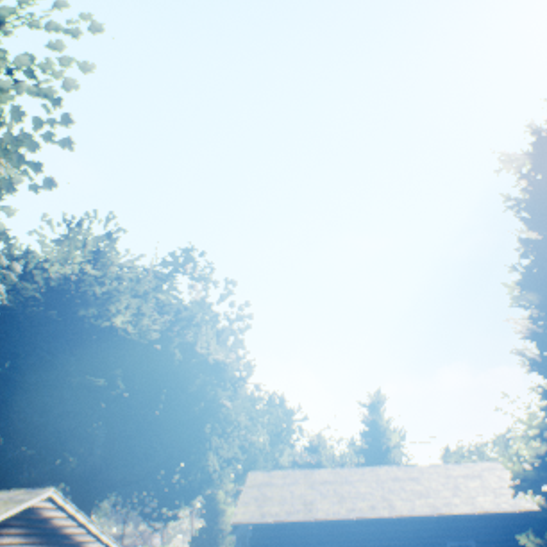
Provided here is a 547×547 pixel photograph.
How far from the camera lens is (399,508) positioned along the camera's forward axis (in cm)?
2045

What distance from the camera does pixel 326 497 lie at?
2223cm

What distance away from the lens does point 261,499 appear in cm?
2249

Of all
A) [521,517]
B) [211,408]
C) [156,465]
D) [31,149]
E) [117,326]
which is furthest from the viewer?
[156,465]

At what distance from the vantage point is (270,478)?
83.6 ft

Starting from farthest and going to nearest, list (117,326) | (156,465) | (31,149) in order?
(156,465), (117,326), (31,149)

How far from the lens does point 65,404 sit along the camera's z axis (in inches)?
1130

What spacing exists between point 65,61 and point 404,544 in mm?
18750

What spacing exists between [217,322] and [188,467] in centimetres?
1136

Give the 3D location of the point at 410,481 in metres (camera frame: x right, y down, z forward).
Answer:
(5.89, 8.77, 23.71)

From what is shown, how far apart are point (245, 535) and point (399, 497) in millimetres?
52012

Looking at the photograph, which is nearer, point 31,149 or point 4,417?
point 31,149

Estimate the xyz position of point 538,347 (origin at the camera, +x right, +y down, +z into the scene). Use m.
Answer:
(10.46, 2.91, 21.22)

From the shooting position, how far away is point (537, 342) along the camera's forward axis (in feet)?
64.8

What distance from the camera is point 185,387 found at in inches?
1540

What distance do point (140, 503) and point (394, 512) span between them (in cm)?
2485

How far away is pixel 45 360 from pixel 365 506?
1936cm

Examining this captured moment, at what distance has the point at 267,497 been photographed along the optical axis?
22686 mm

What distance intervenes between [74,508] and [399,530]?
11.9 m

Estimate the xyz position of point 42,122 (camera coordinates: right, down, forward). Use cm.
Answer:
(-523, -352, 1405)

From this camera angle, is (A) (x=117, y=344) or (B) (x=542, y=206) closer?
(B) (x=542, y=206)

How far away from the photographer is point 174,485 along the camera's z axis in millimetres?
40555
